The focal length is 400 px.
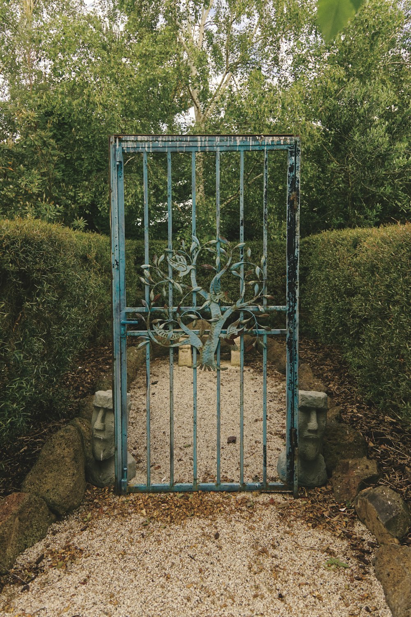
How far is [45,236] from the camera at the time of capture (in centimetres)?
303

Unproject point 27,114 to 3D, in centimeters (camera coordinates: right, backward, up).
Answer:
(-345, -770, 374)

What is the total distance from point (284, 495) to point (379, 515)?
0.71 metres

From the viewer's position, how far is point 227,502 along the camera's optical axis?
9.53 feet

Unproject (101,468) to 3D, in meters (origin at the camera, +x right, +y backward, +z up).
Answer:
(-0.80, -3.07, -1.23)

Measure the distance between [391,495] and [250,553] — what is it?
3.10 ft

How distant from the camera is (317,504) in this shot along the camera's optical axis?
9.34 ft

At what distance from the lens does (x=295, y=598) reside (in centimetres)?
208

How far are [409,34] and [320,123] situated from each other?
3.42 metres

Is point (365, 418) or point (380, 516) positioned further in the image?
point (365, 418)

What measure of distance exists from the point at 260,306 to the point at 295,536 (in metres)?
1.50

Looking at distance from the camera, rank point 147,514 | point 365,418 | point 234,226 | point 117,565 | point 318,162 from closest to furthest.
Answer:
point 117,565, point 147,514, point 365,418, point 318,162, point 234,226

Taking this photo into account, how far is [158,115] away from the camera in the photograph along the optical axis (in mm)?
9766

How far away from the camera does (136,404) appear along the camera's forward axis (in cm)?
511

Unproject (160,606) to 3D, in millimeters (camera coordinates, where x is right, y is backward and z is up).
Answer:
(-228, -2033, -1522)

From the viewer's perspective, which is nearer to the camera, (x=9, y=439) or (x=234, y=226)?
(x=9, y=439)

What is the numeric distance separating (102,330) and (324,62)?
821 cm

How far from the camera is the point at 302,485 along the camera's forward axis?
3039mm

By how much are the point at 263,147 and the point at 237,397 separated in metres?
3.43

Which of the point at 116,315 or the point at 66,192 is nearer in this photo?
the point at 116,315

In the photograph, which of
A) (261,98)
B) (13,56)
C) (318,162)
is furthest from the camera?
(13,56)

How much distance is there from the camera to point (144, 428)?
14.2ft

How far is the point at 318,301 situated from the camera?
244 inches
